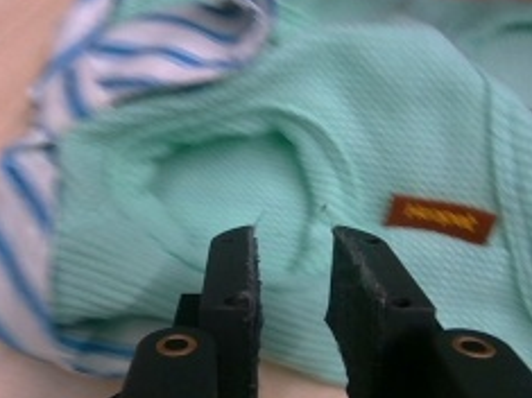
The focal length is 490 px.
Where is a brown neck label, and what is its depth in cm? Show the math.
Location: (447, 218)
Endpoints: (390, 208), (490, 228)
Size in the image = √((490 − 390)² + (228 − 208)²) = 102 px
Real size ≈ 2.9 cm
Distance = focal length × real size ÷ size in the image = 490 × 2.9 ÷ 102 = 13.9 cm
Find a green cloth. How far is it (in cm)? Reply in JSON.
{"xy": [376, 111], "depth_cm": 14.1}
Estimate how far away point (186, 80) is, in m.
0.132
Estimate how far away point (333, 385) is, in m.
0.142
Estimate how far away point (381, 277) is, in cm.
8.2
